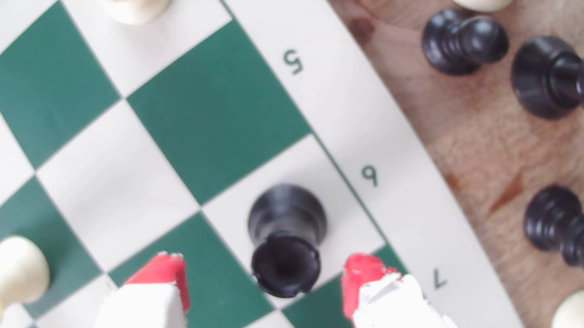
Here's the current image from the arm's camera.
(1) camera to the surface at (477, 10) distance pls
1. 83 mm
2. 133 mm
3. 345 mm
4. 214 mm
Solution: 2
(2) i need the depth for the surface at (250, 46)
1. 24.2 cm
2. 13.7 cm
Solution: 2
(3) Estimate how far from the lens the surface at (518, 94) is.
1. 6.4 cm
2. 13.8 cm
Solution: 2
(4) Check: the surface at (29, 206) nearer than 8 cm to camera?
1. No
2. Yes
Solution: 1
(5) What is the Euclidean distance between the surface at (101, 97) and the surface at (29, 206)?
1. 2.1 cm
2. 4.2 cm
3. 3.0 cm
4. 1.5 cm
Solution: 2
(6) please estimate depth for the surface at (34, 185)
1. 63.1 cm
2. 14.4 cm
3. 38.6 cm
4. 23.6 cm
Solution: 2
